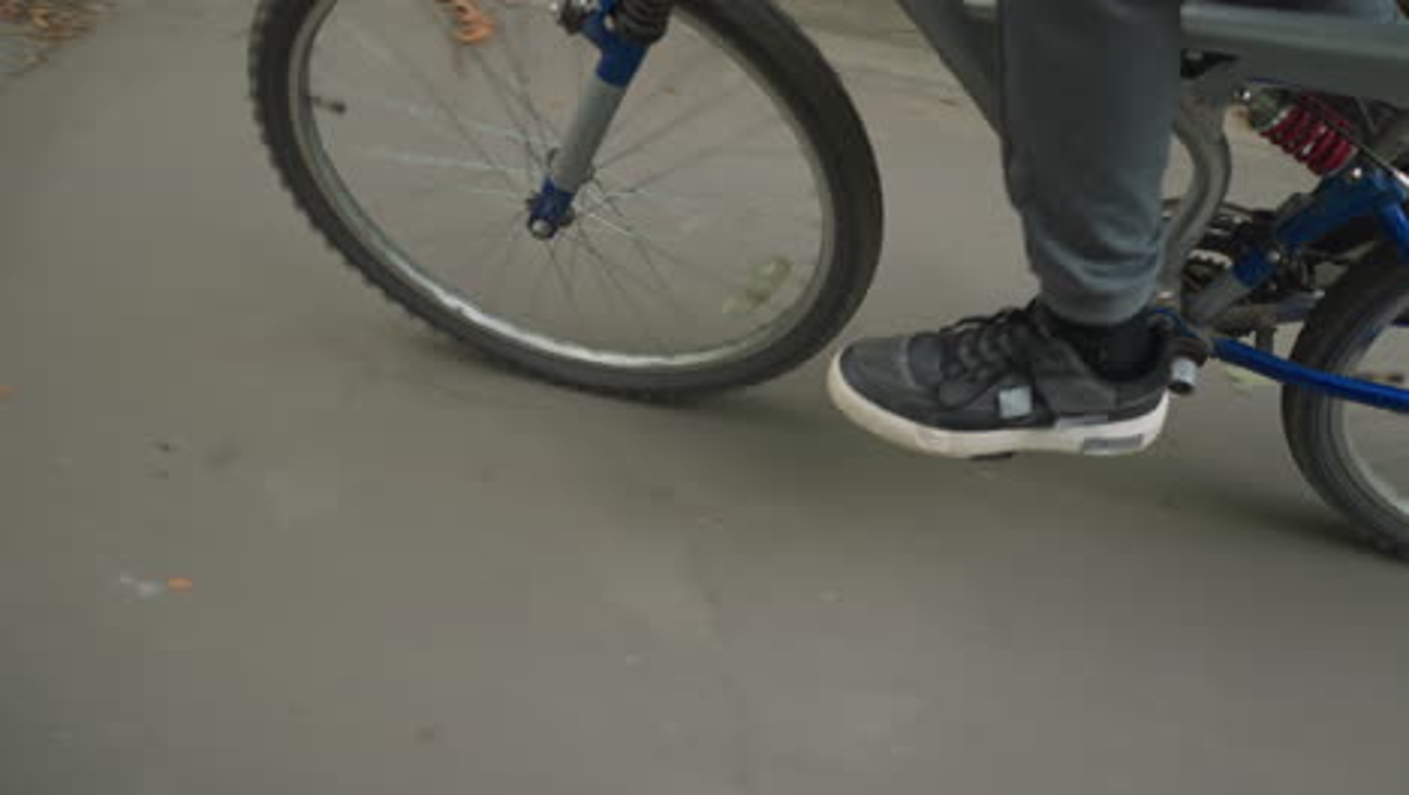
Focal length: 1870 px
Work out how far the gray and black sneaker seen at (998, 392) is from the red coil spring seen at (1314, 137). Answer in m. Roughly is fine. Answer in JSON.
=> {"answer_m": 0.3}
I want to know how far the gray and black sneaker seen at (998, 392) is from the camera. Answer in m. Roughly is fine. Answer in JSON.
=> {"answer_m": 1.6}
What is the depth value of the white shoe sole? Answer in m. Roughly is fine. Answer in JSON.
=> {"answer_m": 1.6}
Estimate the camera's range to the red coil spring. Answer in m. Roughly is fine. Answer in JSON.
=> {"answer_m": 1.6}
